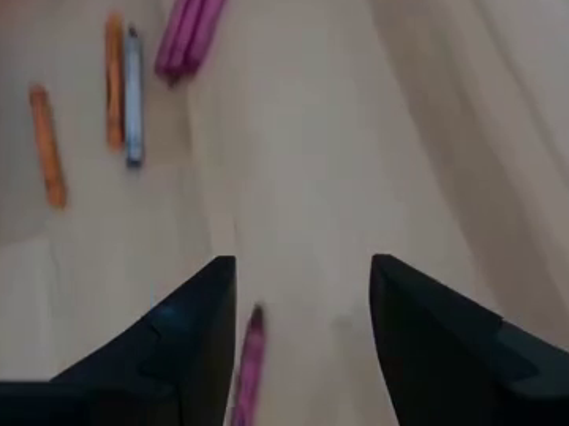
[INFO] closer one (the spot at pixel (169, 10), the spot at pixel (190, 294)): The spot at pixel (190, 294).
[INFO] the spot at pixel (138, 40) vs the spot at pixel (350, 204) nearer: The spot at pixel (350, 204).
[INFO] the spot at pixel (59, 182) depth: 10.8 inches.
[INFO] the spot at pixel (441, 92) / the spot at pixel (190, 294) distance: 7.8 inches.
